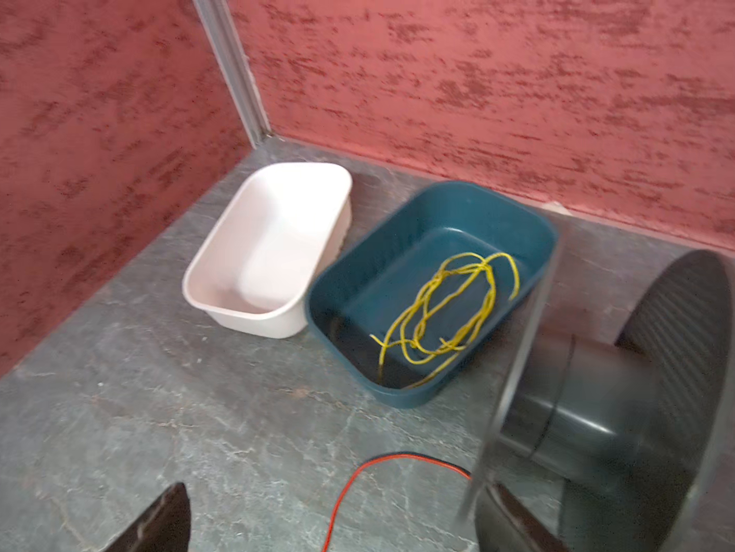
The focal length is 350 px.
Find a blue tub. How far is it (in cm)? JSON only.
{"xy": [456, 217], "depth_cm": 43.5}
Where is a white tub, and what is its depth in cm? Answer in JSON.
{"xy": [276, 237], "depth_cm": 52.5}
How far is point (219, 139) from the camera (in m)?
0.694
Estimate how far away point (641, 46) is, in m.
0.306
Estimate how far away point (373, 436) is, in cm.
33.8
